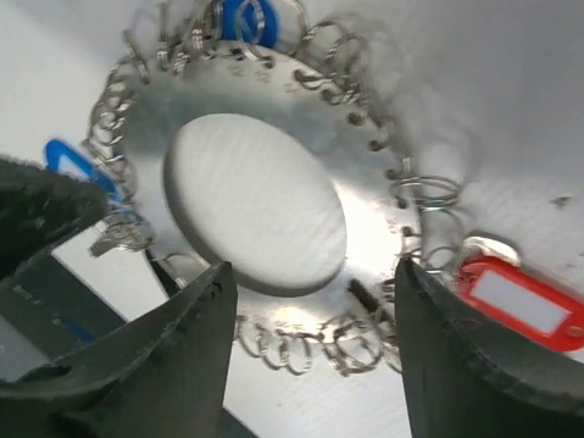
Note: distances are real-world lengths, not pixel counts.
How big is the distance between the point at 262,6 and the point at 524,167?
3.93 inches

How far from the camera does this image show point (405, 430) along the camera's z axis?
0.248 metres

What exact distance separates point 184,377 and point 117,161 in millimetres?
178

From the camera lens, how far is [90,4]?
21.1 cm

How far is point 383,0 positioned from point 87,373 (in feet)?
0.428

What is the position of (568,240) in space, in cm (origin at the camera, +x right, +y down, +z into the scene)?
(8.8, 0.7, 16.3)

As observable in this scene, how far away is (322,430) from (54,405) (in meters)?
0.255

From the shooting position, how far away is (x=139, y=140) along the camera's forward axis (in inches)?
9.24

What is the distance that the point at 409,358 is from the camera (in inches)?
4.62

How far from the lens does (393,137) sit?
0.175 m

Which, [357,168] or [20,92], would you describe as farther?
[20,92]

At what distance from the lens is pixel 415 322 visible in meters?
0.110

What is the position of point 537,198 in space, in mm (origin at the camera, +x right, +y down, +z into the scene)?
(77, -7, 161)

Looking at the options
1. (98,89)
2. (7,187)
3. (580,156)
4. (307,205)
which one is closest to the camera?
(7,187)

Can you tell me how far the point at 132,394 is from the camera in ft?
0.216

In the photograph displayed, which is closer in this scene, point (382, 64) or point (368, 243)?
point (382, 64)

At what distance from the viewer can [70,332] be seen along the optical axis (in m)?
0.368

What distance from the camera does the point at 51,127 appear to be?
0.263 m

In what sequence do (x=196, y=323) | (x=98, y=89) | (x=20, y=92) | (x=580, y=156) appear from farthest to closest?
1. (x=20, y=92)
2. (x=98, y=89)
3. (x=580, y=156)
4. (x=196, y=323)

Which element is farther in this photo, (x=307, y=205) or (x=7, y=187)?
(x=307, y=205)

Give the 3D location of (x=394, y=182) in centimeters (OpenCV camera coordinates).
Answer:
(3.6, -1.3, 18.3)

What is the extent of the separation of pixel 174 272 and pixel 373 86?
14.4 cm

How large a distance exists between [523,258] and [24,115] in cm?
24.1
